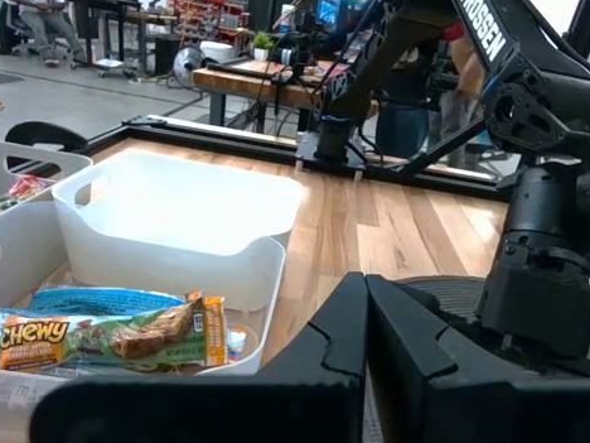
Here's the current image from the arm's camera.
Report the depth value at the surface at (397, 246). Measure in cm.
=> 51.9
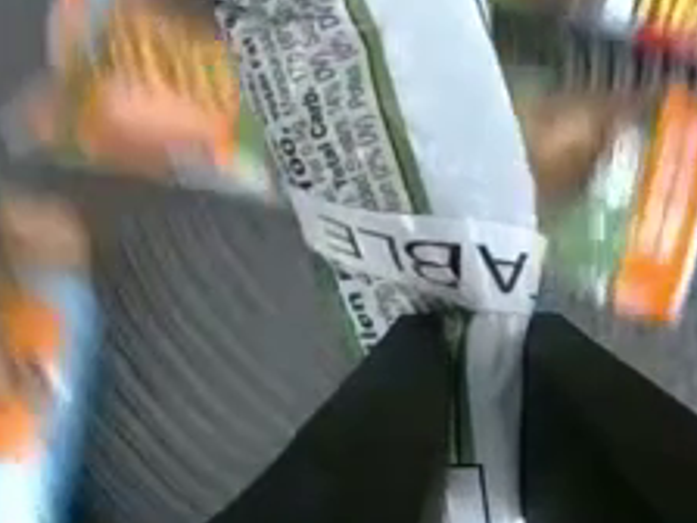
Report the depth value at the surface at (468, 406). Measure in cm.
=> 10.1
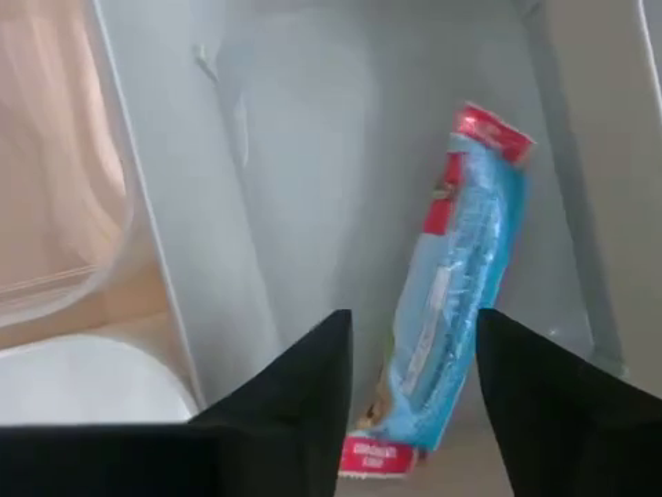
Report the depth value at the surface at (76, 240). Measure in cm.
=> 17.2
